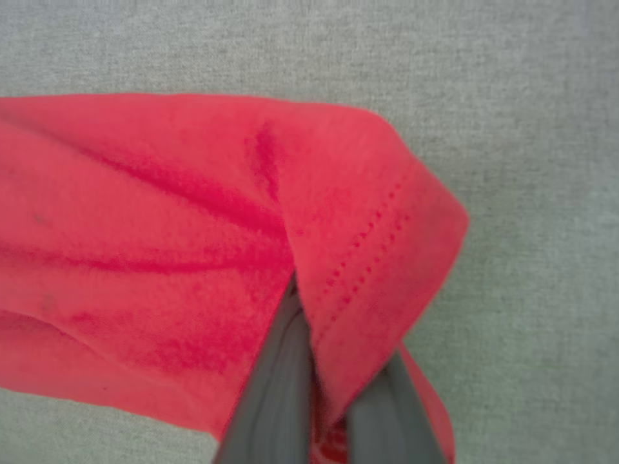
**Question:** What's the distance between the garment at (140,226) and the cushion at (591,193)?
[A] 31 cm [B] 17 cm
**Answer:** B

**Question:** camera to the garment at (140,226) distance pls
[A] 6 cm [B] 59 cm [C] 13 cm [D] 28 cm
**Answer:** C

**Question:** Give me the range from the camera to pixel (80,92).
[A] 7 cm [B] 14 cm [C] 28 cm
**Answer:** B

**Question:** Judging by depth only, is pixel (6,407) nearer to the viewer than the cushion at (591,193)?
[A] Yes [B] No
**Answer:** B

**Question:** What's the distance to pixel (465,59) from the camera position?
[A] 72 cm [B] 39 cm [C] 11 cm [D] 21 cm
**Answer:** C

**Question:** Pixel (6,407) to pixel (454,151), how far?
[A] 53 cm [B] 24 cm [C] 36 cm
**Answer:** B

